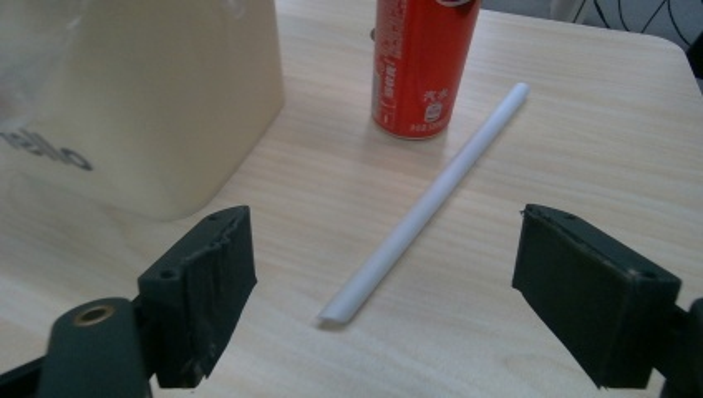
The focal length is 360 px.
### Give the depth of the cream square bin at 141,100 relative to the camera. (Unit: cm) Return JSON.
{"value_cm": 15.2}

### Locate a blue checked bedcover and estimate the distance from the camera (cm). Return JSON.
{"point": null, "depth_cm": null}

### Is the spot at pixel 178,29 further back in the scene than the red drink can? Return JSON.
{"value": false}

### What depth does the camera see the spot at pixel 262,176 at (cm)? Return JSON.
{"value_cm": 22.8}

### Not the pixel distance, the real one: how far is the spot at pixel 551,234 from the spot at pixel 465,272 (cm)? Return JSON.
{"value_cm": 11.2}

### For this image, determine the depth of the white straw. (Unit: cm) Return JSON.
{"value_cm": 21.4}

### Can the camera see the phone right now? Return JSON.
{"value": false}

